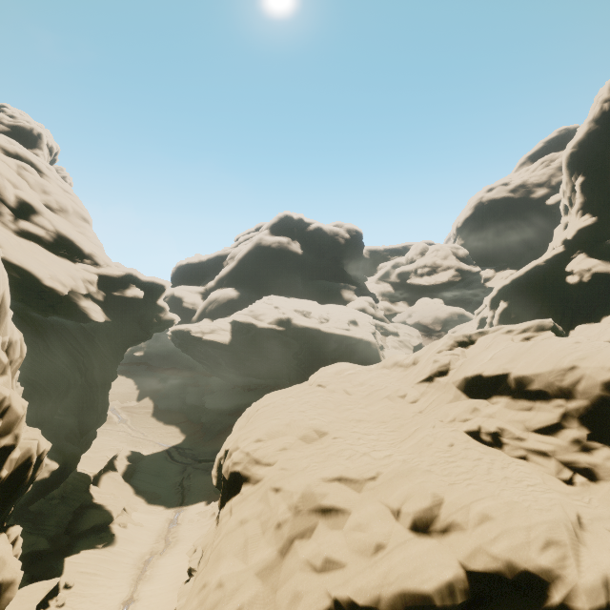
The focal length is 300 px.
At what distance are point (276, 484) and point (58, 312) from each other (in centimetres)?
2279

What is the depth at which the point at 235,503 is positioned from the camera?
39.7 ft

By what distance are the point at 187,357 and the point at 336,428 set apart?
56.0 m

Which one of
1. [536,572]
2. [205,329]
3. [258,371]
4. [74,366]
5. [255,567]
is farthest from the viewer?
[258,371]

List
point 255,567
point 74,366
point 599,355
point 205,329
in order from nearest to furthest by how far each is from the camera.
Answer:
point 255,567
point 599,355
point 74,366
point 205,329

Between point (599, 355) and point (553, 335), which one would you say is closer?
point (599, 355)

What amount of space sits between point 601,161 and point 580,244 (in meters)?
10.2

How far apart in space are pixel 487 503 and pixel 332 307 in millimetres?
55618

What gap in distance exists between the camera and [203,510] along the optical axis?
2898 cm

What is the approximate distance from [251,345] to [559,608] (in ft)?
137

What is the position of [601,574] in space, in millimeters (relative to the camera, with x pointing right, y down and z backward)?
(7441, 6749, -7645)

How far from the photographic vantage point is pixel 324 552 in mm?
9516

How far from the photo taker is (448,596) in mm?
8000

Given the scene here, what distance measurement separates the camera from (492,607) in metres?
7.88

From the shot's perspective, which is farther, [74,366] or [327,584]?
[74,366]

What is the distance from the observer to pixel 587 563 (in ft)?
25.7

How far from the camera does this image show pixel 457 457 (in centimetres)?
1190

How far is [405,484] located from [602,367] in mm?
9095

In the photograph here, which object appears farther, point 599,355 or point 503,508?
point 599,355

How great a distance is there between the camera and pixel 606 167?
37500 millimetres

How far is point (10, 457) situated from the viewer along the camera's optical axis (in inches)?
409

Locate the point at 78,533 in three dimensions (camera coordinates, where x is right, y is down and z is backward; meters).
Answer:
(-15.71, 15.85, -21.17)

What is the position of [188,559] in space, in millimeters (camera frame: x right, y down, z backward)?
(-7979, 17359, -20844)
